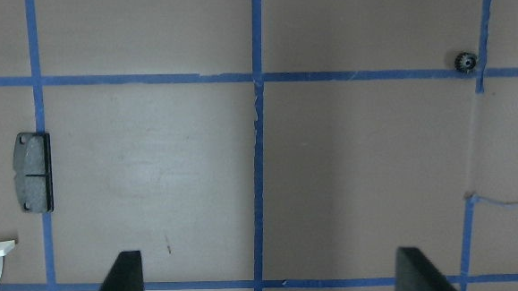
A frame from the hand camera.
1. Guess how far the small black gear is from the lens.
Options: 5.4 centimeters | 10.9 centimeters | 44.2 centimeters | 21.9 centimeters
44.2 centimeters
